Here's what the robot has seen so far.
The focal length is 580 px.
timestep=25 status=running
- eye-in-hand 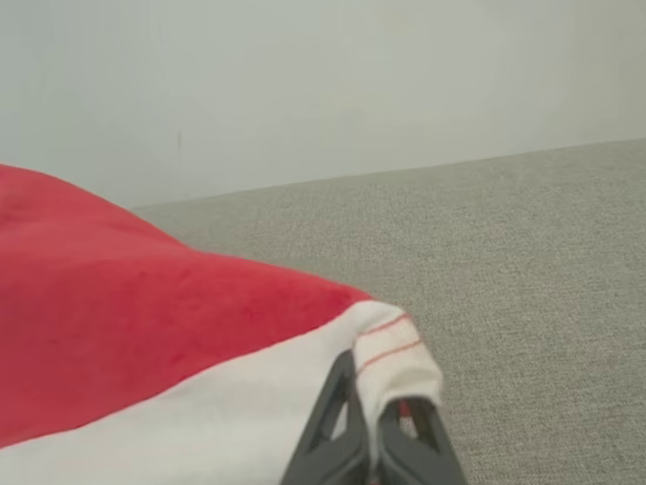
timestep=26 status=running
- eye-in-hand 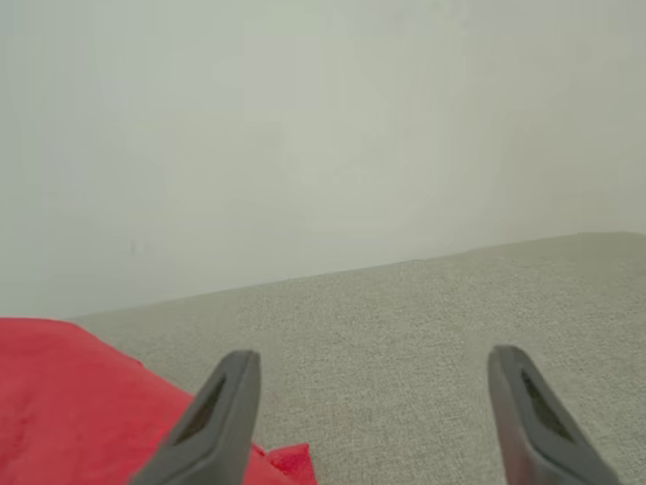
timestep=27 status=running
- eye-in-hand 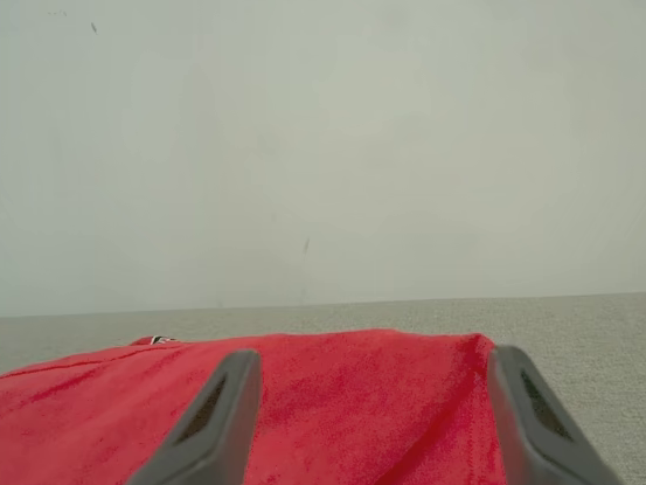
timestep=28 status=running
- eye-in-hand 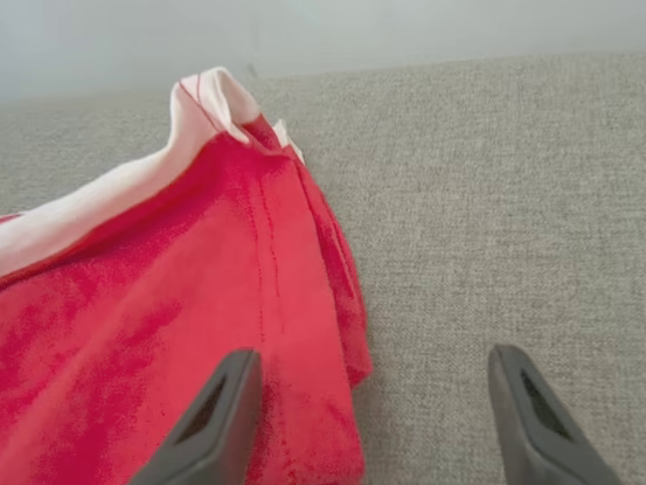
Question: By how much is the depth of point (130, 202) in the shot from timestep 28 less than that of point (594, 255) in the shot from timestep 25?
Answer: 84 mm

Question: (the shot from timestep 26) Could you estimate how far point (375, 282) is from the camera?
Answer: 448 mm

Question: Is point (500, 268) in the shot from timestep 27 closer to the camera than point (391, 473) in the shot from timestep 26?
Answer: no

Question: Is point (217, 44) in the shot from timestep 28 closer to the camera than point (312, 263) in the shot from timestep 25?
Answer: no

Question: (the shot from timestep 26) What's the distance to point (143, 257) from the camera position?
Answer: 655 mm

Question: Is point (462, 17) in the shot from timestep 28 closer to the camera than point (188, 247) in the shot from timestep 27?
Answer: yes

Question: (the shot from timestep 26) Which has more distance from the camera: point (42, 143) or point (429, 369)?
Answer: point (42, 143)

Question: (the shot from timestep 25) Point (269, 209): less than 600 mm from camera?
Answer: yes

